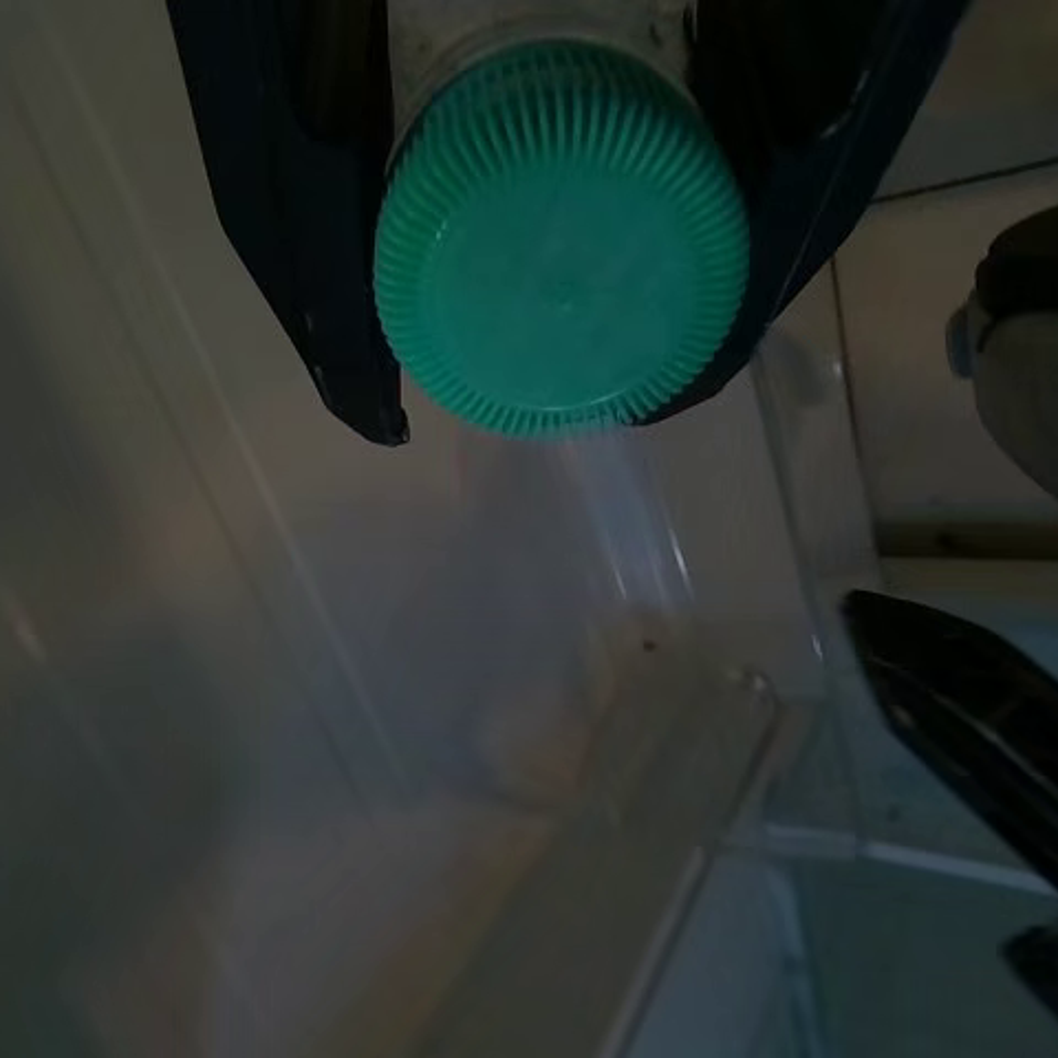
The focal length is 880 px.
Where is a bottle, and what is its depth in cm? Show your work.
Location: (563, 232)
Edges: (376, 250), (743, 215)
Span in pixels = √((743 - 376)² + (250 - 215)²) = 369 px
Actual span ≈ 2.9 cm
Distance = focal length · actual span / span in pixels = 880 · 2.9 / 369 = 6.9 cm
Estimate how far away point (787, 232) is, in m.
0.07
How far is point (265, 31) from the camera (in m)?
0.06
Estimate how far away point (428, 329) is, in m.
0.07
